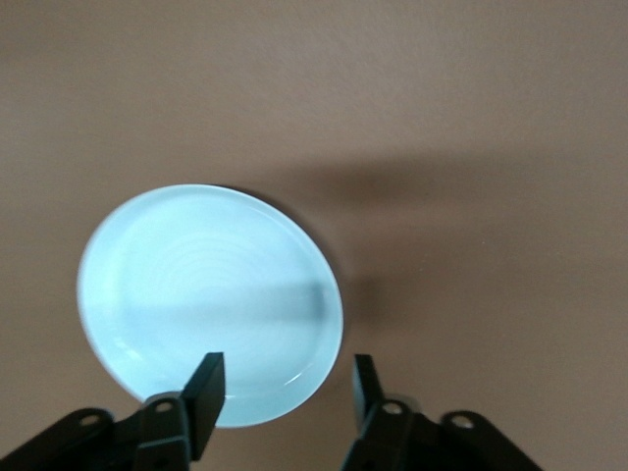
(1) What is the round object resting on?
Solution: The round plate is resting on a plain brown surface.
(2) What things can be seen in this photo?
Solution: A pale blue-white plate, a brown surface and the two black fingers of a gripper are in view.
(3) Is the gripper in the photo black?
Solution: Yes, the gripper is black.
(4) What's the camera depth reading for the plate at (212, 305)?
Solution: The picture puts the plate at (212, 305) at a depth of 27.9 cm.
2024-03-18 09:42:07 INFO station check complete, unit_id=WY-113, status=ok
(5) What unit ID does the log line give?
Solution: The log line gives the unit ID as WY-113.
(6) From point (569, 288), how far is point (595, 162)?
Solution: The straight-line distance between point (569, 288) and point (595, 162) is 8.3 cm.
(7) From the camera's point of view, is point (507, 23) or point (117, 144) farther away?
Solution: Given point (117, 144) and point (507, 23), the farther one from the lens is point (117, 144).
